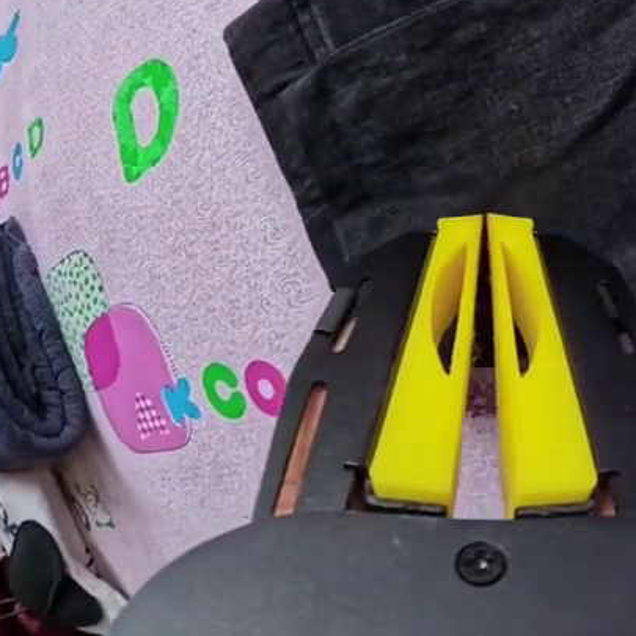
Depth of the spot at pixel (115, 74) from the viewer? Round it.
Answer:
33 centimeters
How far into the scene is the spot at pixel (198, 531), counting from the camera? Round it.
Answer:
40 centimeters
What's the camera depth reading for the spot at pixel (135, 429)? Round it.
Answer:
40 centimeters
